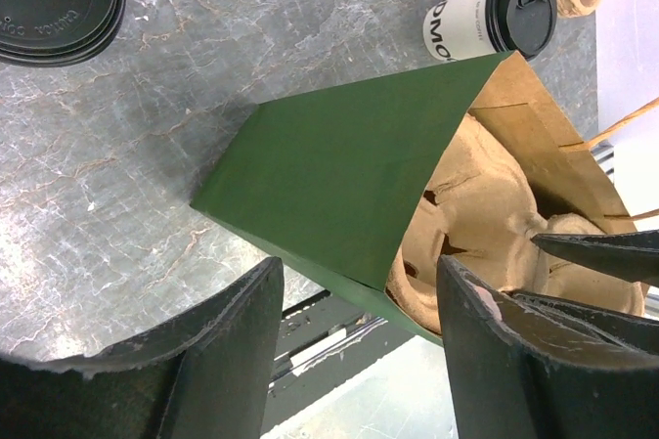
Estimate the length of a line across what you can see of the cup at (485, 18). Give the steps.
Physical size ≈ 13.5 cm
Opposite edges: (424, 19), (556, 17)
Size in pixels = √((556 - 424)² + (19 - 17)²) = 132 px
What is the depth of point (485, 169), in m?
0.223
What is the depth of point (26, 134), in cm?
29.6
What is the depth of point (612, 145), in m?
0.756
